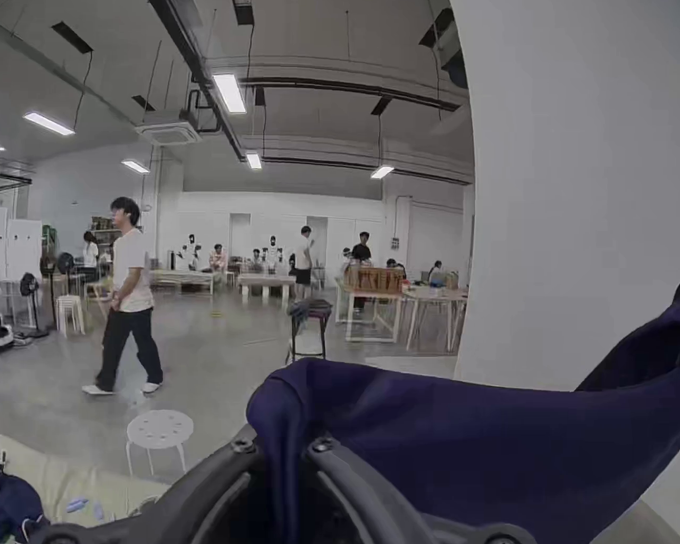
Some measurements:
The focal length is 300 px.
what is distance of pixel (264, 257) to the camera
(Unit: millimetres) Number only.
6656
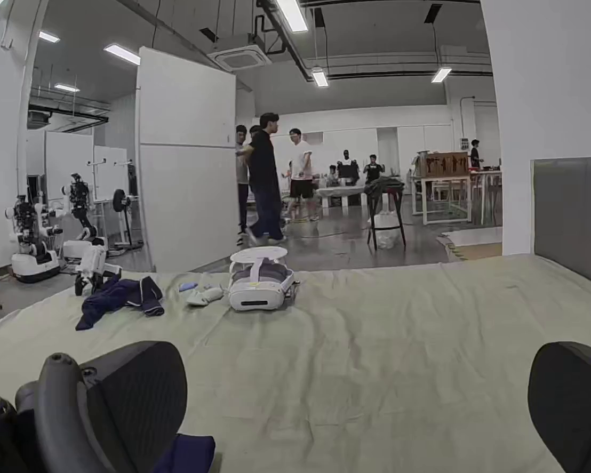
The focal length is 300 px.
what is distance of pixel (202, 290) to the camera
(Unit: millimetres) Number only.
1013
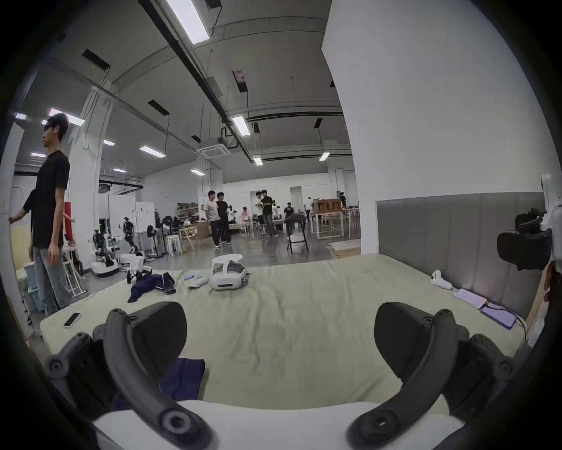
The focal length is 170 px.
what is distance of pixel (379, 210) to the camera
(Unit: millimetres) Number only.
1036
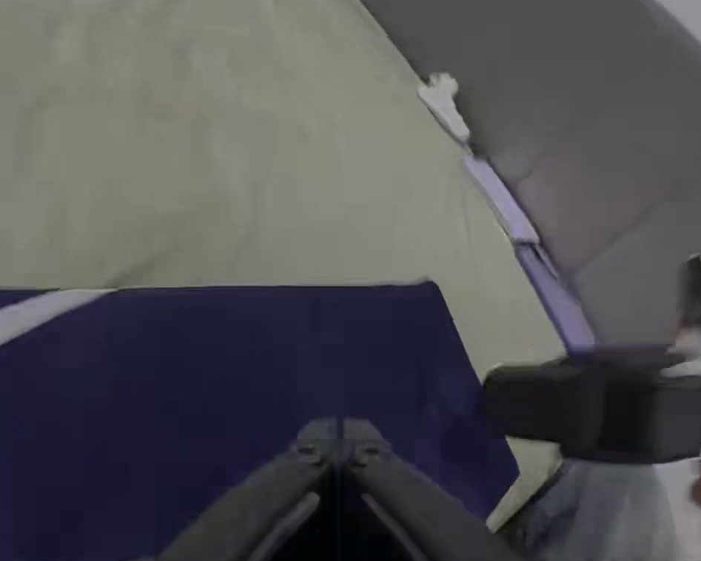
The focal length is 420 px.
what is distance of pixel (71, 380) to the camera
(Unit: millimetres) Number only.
165
